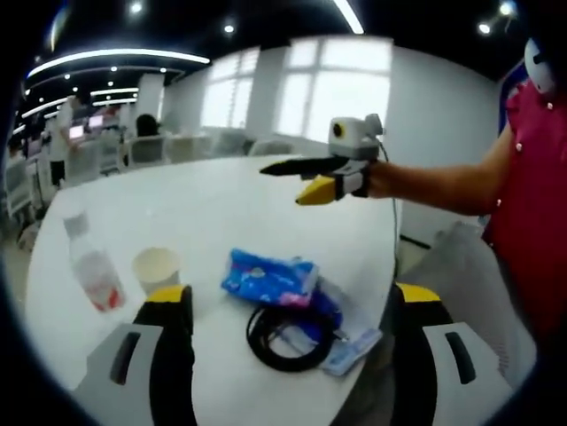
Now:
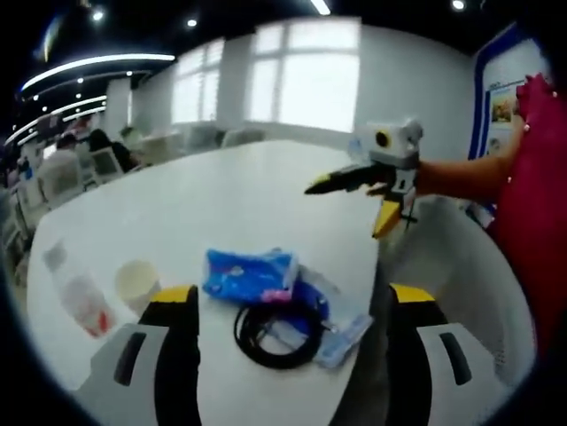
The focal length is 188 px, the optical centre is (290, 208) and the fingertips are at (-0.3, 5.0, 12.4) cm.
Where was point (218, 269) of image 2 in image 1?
[239, 268]
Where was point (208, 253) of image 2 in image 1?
[232, 252]
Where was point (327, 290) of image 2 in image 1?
[342, 302]
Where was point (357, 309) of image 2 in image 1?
[368, 322]
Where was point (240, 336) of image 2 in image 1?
[251, 336]
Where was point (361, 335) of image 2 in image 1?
[369, 347]
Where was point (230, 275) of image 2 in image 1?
[251, 276]
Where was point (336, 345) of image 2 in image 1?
[344, 355]
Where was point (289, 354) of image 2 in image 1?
[297, 358]
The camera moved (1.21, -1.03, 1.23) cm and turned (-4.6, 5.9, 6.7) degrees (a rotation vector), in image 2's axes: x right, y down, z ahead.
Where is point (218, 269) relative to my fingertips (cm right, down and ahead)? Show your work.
Same point in image 1: (239, 268)
Lens distortion: small
Without the rotation = (239, 268) rotated by (4.6, -5.9, -6.7) degrees = (226, 260)
Disparity in y = 260 − 269 = -9 px, too small to triangulate
Estimated depth ≈ 25.8 cm
Right of the camera ≈ -10.9 cm
Down from the camera ≈ 9.1 cm
From the fingertips = (right, down, depth) − fingertips = (-10.9, 9.1, 25.8) − (-0.3, 5.0, 12.4) = (-10.6, 4.1, 13.4) cm
Between the fingers? no
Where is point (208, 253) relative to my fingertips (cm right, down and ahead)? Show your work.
Same point in image 1: (232, 252)
Lens distortion: small
Without the rotation = (232, 252) rotated by (4.6, -5.9, -6.7) degrees = (216, 245)
Disparity in x = 216 − 208 = 8 px, too small to triangulate
Estimated depth ≈ 25.7 cm
Right of the camera ≈ -12.3 cm
Down from the camera ≈ 6.7 cm
From the fingertips = (right, down, depth) − fingertips = (-12.3, 6.7, 25.7) − (-0.3, 5.0, 12.4) = (-12.0, 1.7, 13.3) cm
Between the fingers? no
